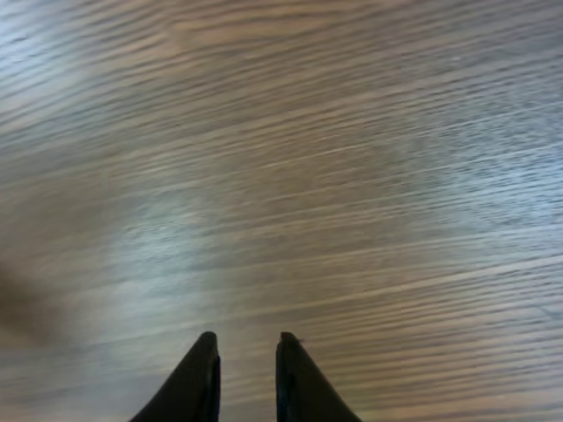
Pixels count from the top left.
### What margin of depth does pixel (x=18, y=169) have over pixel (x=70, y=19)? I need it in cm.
~2.7 cm.

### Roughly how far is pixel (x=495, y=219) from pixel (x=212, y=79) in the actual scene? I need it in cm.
~12.6 cm.

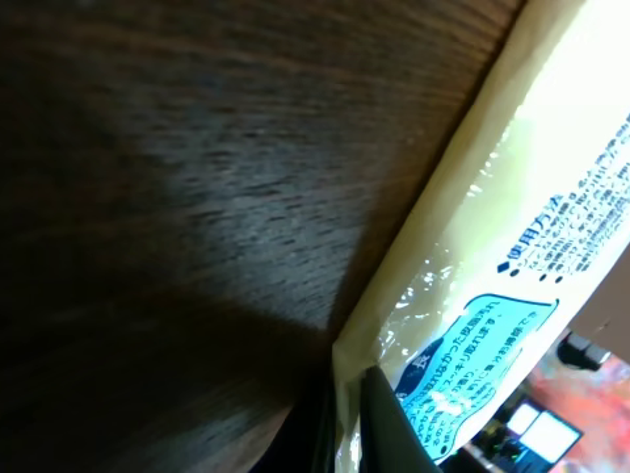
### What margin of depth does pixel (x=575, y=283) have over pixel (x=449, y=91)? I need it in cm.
~4.0 cm.

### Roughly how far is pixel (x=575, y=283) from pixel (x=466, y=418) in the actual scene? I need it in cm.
~4.7 cm.

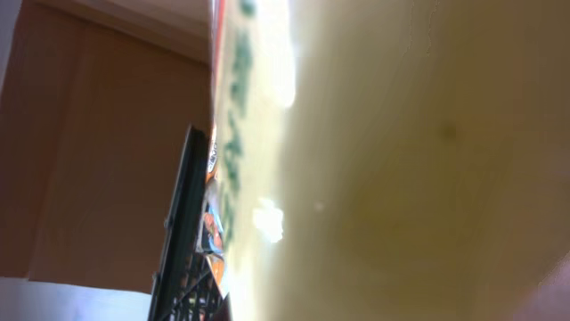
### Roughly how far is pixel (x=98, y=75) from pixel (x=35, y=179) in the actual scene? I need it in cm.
~31.2 cm.

